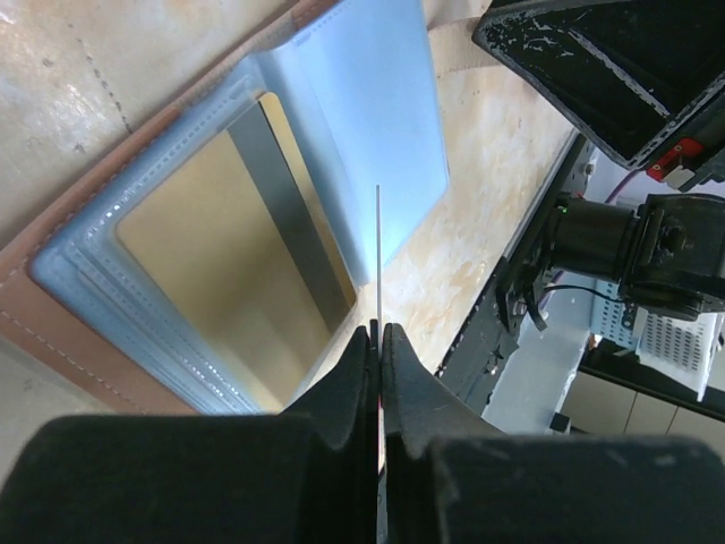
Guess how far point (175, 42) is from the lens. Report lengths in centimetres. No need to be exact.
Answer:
Roughly 11 cm
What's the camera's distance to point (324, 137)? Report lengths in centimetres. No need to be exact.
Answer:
Roughly 15 cm
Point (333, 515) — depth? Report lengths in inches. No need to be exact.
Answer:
Roughly 2 in
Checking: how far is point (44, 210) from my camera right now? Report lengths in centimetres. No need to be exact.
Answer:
Roughly 10 cm
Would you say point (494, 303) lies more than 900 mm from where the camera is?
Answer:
Nope
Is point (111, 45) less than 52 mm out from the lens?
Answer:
Nope
